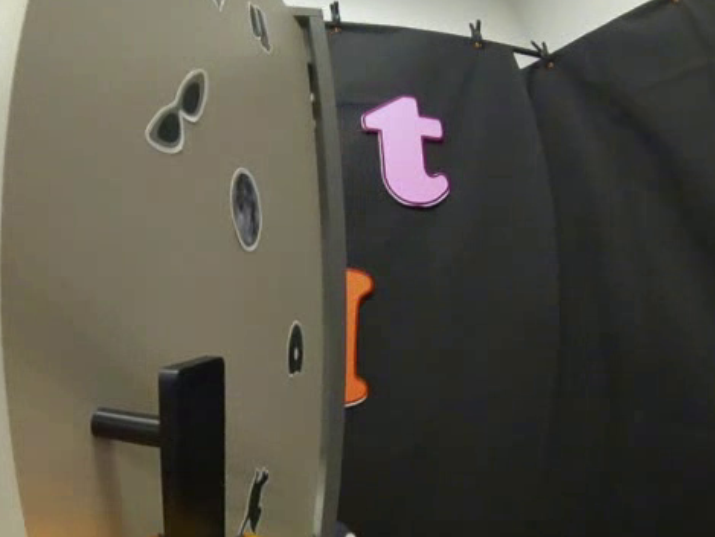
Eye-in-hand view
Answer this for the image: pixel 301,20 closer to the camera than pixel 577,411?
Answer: Yes.
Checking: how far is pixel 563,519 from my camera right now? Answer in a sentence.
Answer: The depth at pixel 563,519 is 102.7 centimetres.
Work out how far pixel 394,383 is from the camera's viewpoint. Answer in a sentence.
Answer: The depth at pixel 394,383 is 100.9 centimetres.
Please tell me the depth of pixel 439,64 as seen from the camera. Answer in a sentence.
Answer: The range from the camera to pixel 439,64 is 115.1 centimetres.
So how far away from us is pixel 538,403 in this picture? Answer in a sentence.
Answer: Pixel 538,403 is at a depth of 108.4 centimetres.
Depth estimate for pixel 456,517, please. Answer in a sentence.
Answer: The depth at pixel 456,517 is 100.7 centimetres.
